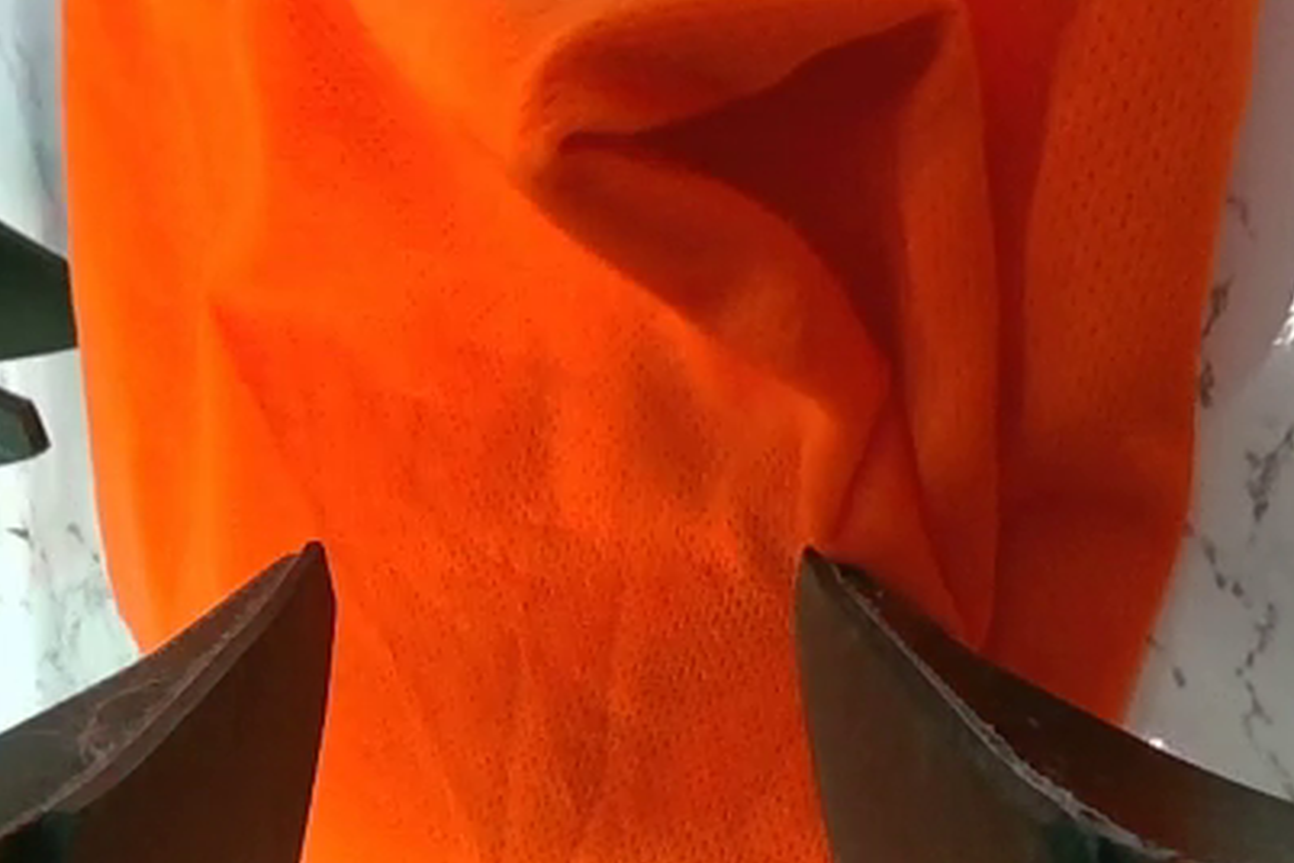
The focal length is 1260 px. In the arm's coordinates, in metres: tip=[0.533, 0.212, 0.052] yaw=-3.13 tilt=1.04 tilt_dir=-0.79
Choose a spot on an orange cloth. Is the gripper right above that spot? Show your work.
Orange cloth: pixel (587, 223)
Spot straight below the gripper: (634, 566)
Offset right in the image ~ 0.017 m (as if seen from straight overhead; perspective puts the point's pixel left of the landing spot)
Offset up in the image ~ 0.044 m
Image right, in the arm's axes = (cos(yaw), sin(yaw)) = (cos(-3.13), sin(-3.13)) = (-1.000, -0.012)
Image up, in the arm's axes = (-sin(yaw), cos(yaw)) = (0.012, -1.000)
Move = offset right * image right + offset up * image up = 0.017 * (-1.000, -0.012) + 0.044 * (0.012, -1.000) = (-0.016, -0.044) m
New position = tip + move = (0.533, 0.212) + (-0.016, -0.044) = (0.517, 0.168) m
Distance to move = sqrt((-0.016)**2 + (-0.044)**2) = 0.047 m
Lined up (within 0.02 m)? 0.047 >= 0.02, so no
